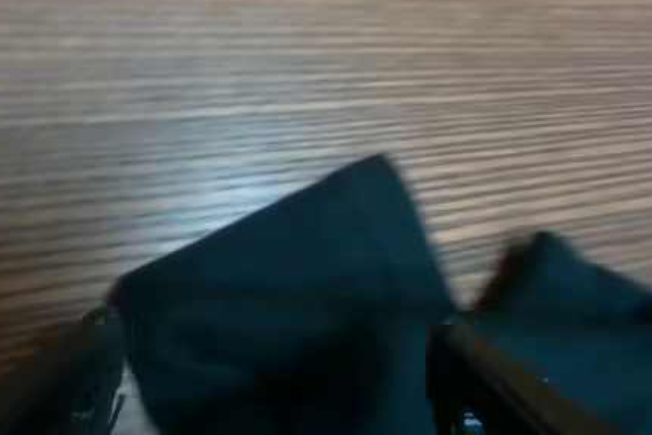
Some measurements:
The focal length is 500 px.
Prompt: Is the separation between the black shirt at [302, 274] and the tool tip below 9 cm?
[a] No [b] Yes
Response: [b]

